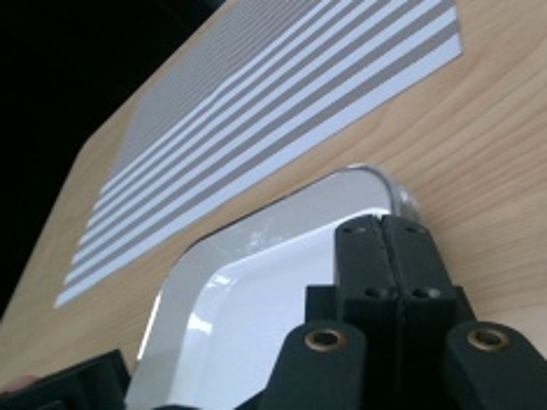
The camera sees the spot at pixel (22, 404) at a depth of 20.2 cm.
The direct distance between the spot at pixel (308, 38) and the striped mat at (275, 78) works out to 3.6 cm.
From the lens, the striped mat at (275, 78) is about 36.9 cm away.
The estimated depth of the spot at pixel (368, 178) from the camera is 18.6 cm.
